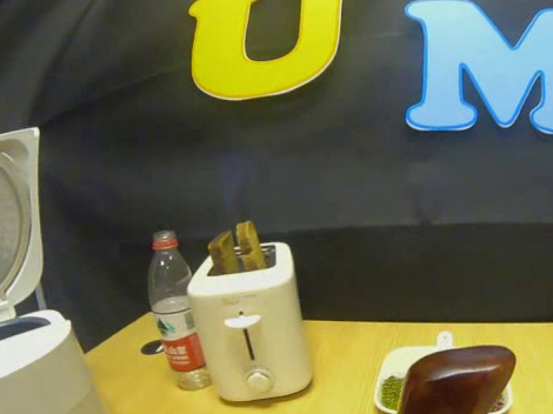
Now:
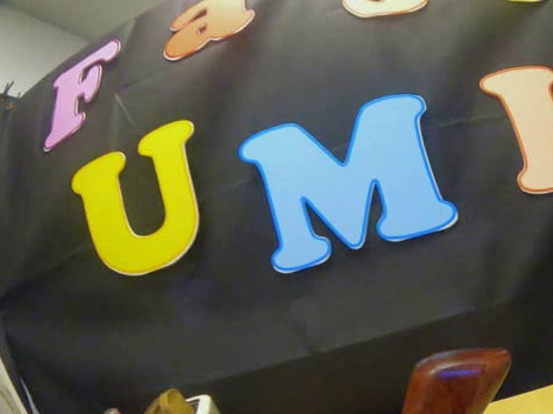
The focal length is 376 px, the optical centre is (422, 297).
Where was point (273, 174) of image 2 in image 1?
[436, 35]
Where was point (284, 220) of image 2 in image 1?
[434, 78]
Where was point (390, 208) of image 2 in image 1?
[547, 101]
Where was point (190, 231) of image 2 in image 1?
[319, 64]
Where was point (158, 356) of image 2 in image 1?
[228, 194]
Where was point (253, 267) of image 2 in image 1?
[380, 117]
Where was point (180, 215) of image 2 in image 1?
[313, 48]
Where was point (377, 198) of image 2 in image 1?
[538, 87]
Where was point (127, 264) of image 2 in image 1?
[224, 87]
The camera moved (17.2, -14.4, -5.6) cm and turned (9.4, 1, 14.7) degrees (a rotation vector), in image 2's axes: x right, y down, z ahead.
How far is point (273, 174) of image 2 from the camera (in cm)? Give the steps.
Match in image 1: (436, 35)
Lens distortion: too large to triangulate
Estimated depth ≈ 61.1 cm
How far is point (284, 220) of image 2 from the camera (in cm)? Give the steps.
Match in image 1: (434, 78)
Lens distortion: too large to triangulate
Estimated depth ≈ 62.7 cm
